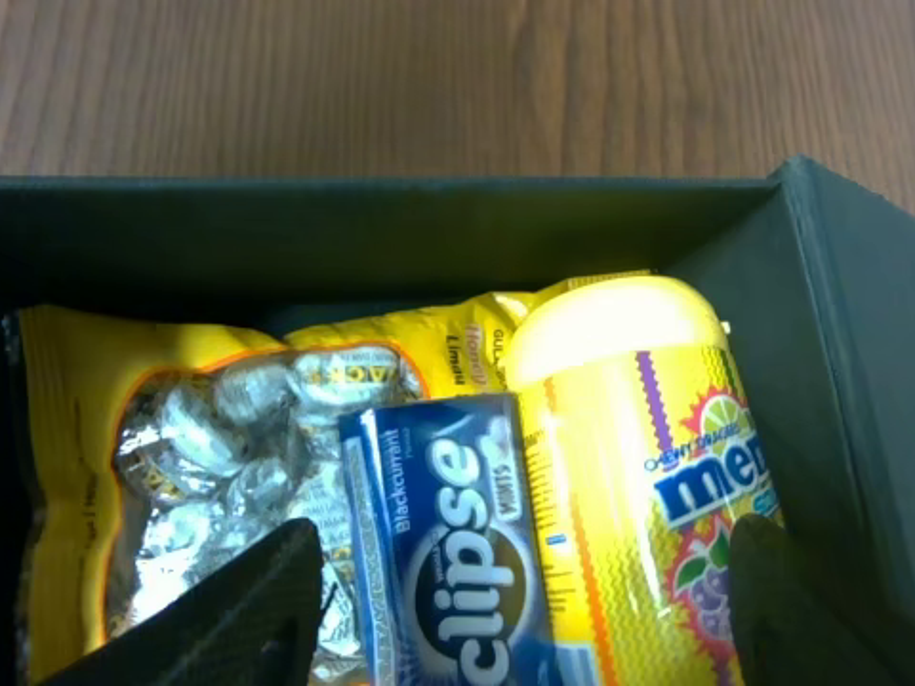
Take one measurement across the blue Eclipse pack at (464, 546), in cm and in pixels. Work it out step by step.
Physical size ≈ 3.8 cm
Endpoints: (357, 561), (532, 537)
Size in pixels = √((532 - 357)² + (561 - 537)²) = 177 px
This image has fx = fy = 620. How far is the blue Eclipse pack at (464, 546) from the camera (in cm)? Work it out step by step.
Depth = focal length × physical size / size in pixels = 620 × 3.8 / 177 = 13.3 cm
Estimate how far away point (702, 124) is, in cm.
24.0
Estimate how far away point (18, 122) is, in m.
0.181
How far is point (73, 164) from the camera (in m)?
0.182
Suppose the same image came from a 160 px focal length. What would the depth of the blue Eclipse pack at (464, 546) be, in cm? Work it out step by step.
Depth = focal length × physical size / size in pixels = 160 × 3.8 / 177 = 3.4 cm
